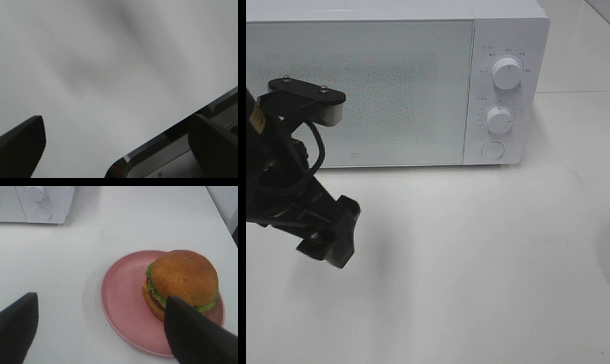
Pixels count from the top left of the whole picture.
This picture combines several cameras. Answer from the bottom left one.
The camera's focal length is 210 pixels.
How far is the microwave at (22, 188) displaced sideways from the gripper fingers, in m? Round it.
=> left 0.17 metres
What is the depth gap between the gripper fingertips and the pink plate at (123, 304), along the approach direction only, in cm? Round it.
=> 22 centimetres
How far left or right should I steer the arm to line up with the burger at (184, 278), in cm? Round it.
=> right 11 centimetres
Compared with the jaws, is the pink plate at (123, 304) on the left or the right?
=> right
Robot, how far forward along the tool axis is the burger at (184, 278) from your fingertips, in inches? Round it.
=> 7 inches
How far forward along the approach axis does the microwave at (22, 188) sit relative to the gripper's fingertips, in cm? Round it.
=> 39 centimetres
